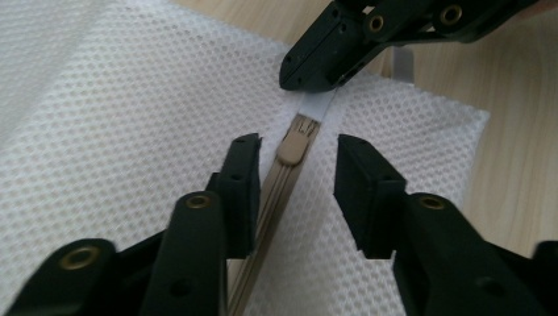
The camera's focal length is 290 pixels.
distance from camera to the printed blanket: not in view
